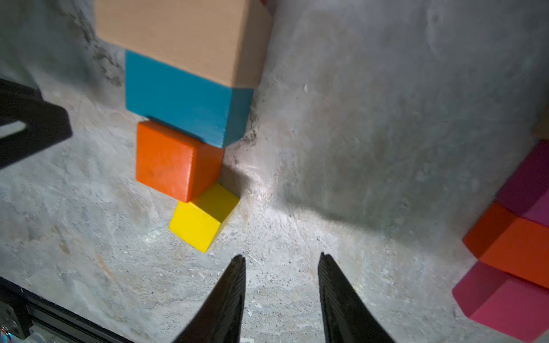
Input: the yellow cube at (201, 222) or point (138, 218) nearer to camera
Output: the yellow cube at (201, 222)
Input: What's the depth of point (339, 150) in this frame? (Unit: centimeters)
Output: 10.2 cm
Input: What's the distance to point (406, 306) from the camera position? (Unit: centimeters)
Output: 12.2 cm
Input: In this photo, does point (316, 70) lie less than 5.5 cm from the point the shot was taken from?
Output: no
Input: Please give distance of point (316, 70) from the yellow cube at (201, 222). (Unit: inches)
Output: 3.7 in
